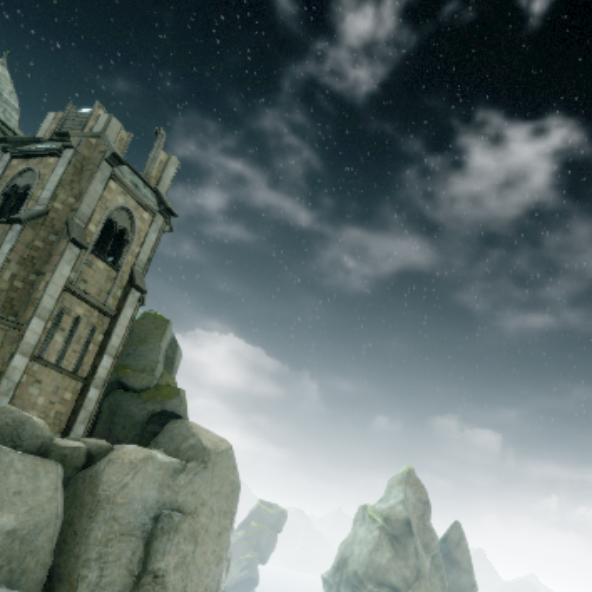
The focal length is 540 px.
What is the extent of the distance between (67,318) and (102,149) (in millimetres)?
8301

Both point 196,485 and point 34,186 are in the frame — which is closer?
point 196,485

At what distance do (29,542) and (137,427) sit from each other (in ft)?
33.1

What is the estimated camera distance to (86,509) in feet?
69.6

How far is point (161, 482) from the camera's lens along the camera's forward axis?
77.0 ft

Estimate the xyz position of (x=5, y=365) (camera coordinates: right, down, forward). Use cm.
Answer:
(-1150, 296, 2294)

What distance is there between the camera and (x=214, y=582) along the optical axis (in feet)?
80.9

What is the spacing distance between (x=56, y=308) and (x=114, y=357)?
3743 mm

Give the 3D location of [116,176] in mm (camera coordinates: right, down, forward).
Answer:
(-8507, -5618, 27831)

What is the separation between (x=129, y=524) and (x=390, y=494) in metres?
54.8

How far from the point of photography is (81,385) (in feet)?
86.9

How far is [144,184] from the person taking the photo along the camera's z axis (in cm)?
3065

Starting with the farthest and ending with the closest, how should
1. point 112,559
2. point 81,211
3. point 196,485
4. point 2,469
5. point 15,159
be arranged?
point 15,159, point 81,211, point 196,485, point 112,559, point 2,469

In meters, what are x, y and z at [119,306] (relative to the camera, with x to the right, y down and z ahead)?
(-8.63, 0.73, 28.11)

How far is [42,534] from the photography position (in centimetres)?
1936

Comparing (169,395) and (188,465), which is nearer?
(188,465)

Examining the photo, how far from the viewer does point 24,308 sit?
2421cm

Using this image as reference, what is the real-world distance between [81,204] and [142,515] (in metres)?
14.2

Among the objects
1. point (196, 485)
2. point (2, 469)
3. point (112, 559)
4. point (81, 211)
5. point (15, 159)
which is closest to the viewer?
point (2, 469)

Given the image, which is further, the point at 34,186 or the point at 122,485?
the point at 34,186

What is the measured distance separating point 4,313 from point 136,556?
11.5m

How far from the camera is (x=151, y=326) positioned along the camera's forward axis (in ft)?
107

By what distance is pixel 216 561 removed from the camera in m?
24.9
